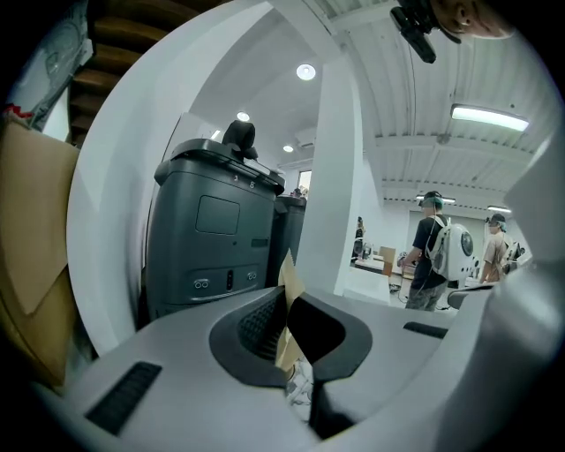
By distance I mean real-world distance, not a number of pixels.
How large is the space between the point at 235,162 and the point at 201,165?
0.380ft

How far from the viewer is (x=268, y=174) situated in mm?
530

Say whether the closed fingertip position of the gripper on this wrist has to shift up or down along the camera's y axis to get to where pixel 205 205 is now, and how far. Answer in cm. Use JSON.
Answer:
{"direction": "up", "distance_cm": 11.2}

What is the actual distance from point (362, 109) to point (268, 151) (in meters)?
5.902

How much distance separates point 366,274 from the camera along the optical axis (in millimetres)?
1102

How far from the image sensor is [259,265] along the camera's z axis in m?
0.628

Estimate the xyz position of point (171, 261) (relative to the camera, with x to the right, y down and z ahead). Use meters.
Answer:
(-0.368, 0.128, 0.350)

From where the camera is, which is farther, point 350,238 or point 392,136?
point 392,136

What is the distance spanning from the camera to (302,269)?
0.685m

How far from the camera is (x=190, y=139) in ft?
3.884

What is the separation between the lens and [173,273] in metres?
0.351

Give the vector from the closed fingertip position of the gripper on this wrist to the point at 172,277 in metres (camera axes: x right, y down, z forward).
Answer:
(-0.380, 0.130, 0.239)

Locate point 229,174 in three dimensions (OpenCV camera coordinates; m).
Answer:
(-0.204, -0.180, 0.456)

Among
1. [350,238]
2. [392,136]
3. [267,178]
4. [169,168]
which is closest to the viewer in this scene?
[169,168]

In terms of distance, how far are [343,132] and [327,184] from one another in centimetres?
31.7

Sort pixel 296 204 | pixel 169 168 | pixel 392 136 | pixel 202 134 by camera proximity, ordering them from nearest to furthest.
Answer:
1. pixel 169 168
2. pixel 296 204
3. pixel 392 136
4. pixel 202 134

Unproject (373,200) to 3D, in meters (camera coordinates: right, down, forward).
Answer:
(3.849, -0.945, 5.054)

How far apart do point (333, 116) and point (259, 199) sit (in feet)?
2.290

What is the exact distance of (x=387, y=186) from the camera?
3.480 meters

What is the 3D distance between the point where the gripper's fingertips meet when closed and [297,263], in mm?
630

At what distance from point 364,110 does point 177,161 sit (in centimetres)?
219.4

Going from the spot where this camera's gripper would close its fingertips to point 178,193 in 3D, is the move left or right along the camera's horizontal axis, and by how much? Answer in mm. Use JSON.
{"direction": "left", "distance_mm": 347}

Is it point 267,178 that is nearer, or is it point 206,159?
point 206,159

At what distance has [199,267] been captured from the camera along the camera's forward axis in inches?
15.97

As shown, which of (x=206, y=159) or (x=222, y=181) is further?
(x=222, y=181)

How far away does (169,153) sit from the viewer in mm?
1074

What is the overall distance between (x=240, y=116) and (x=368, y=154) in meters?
5.297
